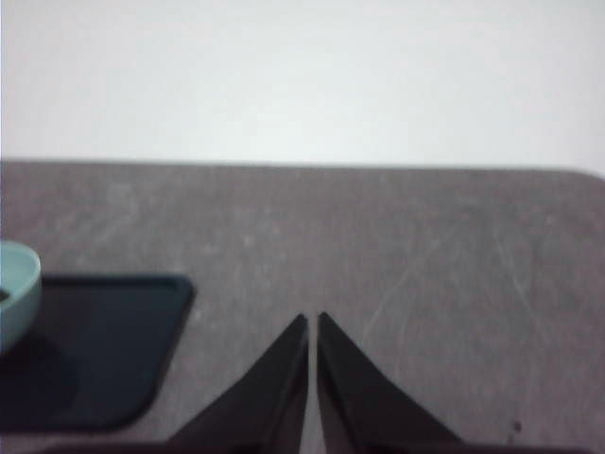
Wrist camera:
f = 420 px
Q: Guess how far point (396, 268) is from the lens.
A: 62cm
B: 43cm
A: B
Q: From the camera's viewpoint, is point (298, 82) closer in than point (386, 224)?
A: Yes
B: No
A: B
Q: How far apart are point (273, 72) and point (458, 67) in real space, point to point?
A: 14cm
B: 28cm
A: B
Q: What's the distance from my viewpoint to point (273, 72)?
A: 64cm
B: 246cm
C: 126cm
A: A
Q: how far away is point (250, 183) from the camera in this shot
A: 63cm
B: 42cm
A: A
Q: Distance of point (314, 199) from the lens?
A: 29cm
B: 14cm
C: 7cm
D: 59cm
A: D
